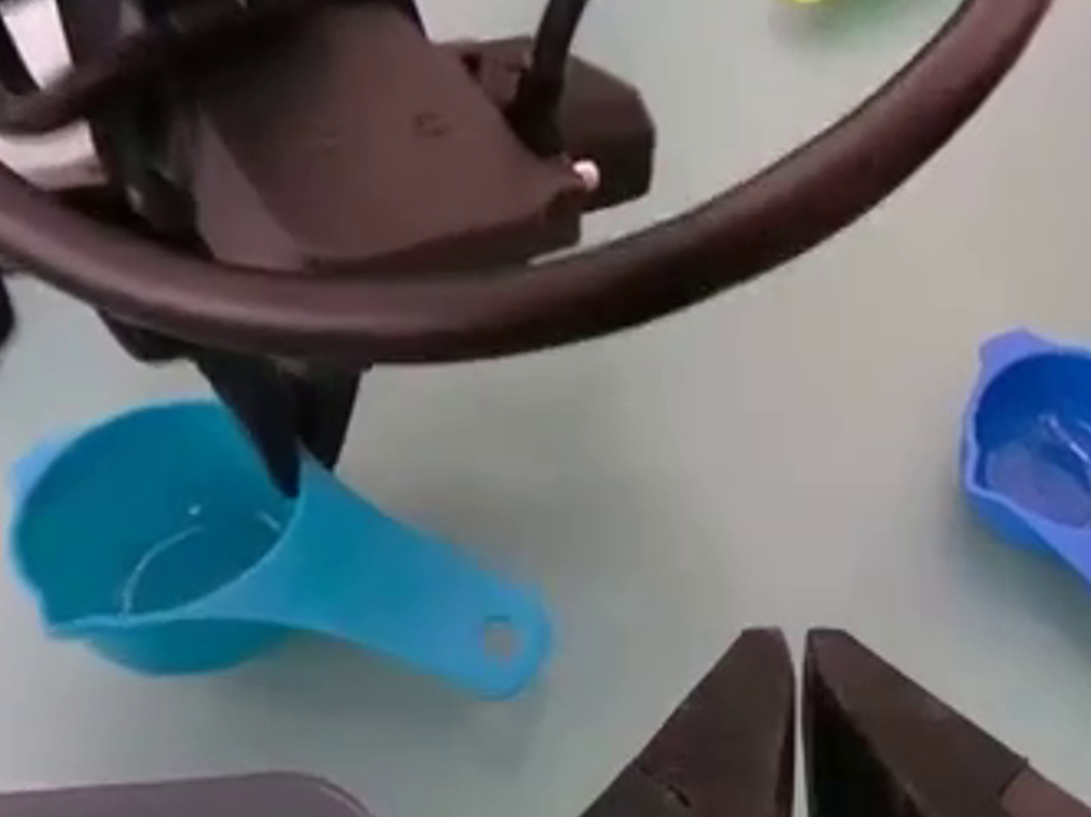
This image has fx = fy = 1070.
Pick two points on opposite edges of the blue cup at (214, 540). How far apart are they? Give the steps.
Real size ≈ 10.8 cm
Edge pixels: (11, 527), (464, 557)
Size in pixels = √((464 − 11)² + (557 − 527)²) = 454 px
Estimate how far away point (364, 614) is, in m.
0.251
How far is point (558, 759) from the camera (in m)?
0.276
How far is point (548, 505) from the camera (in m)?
0.319
